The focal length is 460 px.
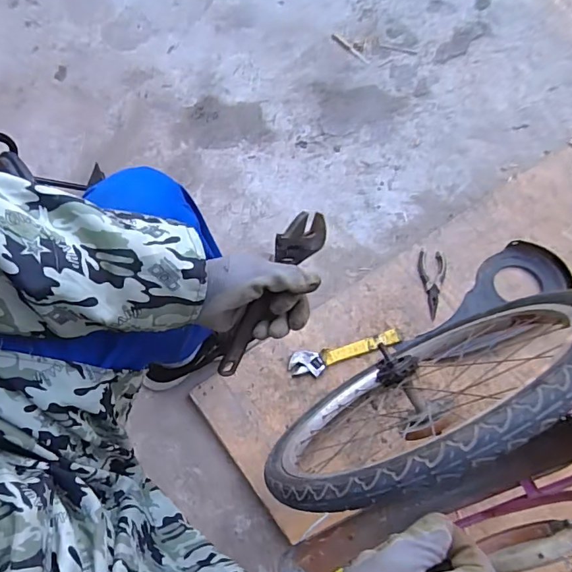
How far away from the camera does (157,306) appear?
399 mm

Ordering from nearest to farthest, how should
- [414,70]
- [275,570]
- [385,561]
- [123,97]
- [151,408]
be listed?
[385,561], [275,570], [151,408], [123,97], [414,70]

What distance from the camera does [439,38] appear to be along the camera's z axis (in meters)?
1.405

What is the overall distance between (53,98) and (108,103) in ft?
0.455

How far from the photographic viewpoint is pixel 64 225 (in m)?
0.364

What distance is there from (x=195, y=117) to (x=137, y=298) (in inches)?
35.33

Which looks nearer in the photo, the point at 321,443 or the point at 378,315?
the point at 321,443

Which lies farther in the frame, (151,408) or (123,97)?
(123,97)

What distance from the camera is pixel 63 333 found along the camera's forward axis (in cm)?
38.2

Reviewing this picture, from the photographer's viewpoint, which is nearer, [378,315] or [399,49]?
[378,315]

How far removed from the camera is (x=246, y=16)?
1342 mm

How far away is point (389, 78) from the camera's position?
52.42 inches

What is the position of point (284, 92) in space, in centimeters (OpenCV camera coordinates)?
(-2.1, -46.8, 124.9)

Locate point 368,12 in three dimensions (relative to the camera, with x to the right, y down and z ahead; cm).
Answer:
(19.8, -71.5, 142.3)

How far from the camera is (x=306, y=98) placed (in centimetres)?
124.9

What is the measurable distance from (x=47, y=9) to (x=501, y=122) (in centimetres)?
119.3

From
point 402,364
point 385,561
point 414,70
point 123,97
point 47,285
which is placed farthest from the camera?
point 414,70

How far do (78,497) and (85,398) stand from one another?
99mm

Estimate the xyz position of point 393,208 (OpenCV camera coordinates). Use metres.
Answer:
(0.230, -0.163, 1.145)

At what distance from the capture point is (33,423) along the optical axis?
0.399 m

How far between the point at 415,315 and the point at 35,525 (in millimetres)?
821

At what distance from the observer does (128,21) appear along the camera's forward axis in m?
1.280

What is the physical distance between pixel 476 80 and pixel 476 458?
3.795 ft
